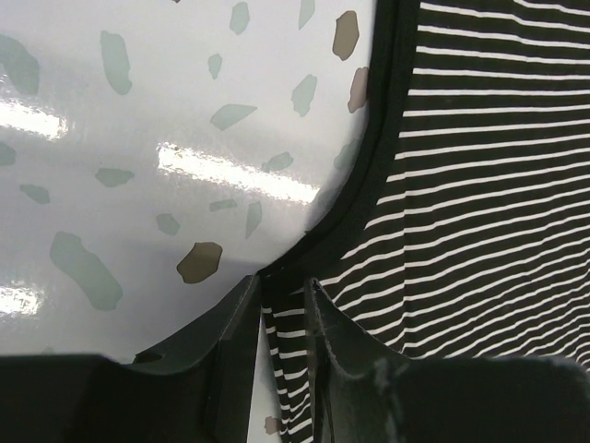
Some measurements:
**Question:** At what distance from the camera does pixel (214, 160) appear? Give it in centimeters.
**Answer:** I'd say 13.6 cm.

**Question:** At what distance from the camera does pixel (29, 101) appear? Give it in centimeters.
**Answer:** I'd say 10.9 cm.

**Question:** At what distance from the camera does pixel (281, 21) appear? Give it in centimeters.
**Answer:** I'd say 13.9 cm.

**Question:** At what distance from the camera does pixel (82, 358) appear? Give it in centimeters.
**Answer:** I'd say 3.5 cm.

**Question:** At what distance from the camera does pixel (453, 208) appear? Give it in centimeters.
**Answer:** I'd say 19.3 cm.

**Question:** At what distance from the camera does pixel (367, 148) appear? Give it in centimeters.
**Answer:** I'd say 16.1 cm.

